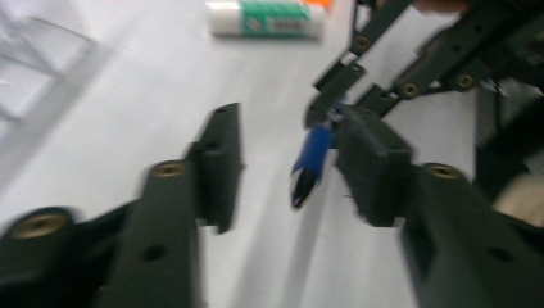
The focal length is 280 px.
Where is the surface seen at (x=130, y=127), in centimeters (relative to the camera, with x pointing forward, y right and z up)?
(19.1, -9.8, 1.8)

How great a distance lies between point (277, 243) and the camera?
171mm

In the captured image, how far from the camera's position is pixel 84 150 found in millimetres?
180

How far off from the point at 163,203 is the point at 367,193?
0.200 ft

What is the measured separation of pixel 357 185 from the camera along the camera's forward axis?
0.10 metres

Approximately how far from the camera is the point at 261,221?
0.577 ft

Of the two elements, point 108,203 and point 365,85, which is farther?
point 365,85

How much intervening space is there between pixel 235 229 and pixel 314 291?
6.0cm

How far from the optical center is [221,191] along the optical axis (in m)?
0.09

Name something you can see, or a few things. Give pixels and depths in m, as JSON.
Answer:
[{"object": "glue stick", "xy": [266, 17], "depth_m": 0.224}]

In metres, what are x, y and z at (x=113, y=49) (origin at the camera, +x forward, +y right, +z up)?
(0.217, -0.125, 0.082)

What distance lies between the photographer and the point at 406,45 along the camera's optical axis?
265 mm

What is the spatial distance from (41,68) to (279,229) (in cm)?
20.6

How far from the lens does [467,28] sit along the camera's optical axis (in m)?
0.12

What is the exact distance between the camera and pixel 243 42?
0.24m

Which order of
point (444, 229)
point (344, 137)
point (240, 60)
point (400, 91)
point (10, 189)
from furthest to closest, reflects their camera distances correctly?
point (240, 60) → point (10, 189) → point (400, 91) → point (344, 137) → point (444, 229)

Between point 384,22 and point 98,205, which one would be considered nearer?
point 384,22

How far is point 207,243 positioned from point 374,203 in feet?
0.37
